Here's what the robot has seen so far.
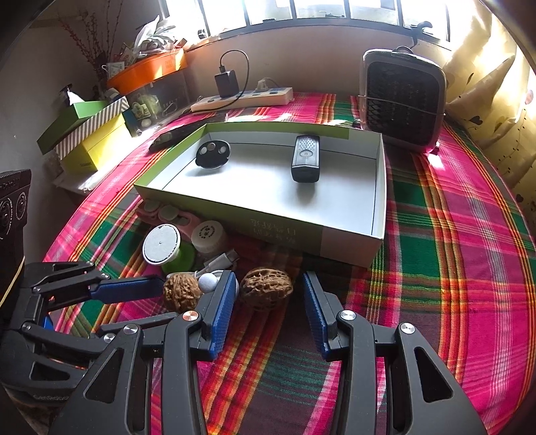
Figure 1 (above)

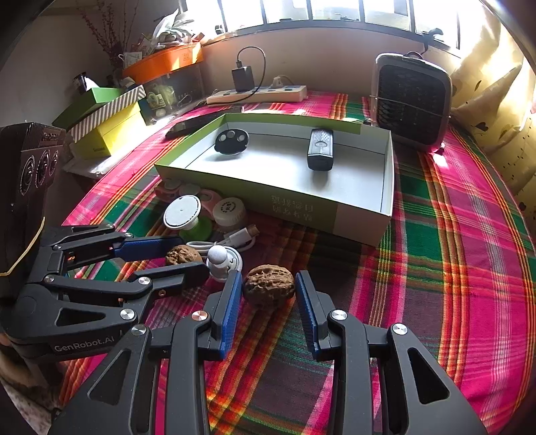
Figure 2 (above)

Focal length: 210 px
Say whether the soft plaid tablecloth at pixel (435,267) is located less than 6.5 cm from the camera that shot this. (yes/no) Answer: No.
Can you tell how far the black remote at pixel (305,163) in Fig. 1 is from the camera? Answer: 18.4 cm.
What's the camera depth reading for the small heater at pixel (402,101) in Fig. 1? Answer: 17.3 cm.
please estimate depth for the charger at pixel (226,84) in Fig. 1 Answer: 40.0 cm.
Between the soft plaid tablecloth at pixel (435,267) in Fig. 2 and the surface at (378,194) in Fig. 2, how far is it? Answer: 8.8 cm.
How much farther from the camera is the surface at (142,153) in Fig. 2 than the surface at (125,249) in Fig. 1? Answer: 15.8 cm.
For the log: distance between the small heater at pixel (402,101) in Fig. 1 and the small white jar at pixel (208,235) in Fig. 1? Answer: 26.0 cm.
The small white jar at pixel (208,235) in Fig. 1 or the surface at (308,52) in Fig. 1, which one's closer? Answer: The small white jar at pixel (208,235) in Fig. 1.
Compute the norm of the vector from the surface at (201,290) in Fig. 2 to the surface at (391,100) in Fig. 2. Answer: 30.4 cm.
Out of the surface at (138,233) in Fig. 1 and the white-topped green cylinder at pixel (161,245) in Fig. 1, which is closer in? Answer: The white-topped green cylinder at pixel (161,245) in Fig. 1.
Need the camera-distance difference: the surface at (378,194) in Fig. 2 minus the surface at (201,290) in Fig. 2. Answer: 3.4 cm.
